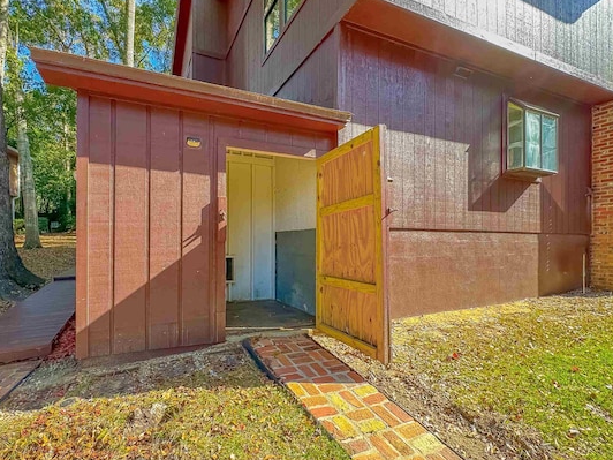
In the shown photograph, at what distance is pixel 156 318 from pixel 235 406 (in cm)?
131

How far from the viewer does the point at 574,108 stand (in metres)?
6.02

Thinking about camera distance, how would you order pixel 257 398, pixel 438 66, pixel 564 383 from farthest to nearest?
pixel 438 66
pixel 564 383
pixel 257 398

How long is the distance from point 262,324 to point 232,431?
6.80 ft

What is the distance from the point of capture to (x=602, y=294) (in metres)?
5.79

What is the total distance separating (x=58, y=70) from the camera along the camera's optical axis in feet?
7.53

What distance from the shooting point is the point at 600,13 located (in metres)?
5.70

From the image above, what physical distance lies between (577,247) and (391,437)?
6273mm

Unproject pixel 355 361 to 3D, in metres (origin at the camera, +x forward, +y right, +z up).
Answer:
(2.86, 0.43, -1.18)

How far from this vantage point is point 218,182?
313 cm

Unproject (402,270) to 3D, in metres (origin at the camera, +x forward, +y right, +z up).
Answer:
(4.12, 1.22, -0.51)

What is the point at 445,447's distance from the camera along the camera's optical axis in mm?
1791

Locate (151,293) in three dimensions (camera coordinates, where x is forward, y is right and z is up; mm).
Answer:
(2867, -1485, -601)

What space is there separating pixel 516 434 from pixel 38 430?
110 inches

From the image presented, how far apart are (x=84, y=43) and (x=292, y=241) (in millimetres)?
14263

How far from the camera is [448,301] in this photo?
453 centimetres

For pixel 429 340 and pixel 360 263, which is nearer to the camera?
pixel 360 263

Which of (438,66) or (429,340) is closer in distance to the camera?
(429,340)

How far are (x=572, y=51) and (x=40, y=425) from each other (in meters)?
7.97

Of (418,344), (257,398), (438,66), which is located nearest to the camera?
(257,398)

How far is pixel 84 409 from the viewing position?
1946 mm

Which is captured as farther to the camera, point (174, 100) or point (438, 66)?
point (438, 66)

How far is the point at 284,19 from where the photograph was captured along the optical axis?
5083mm
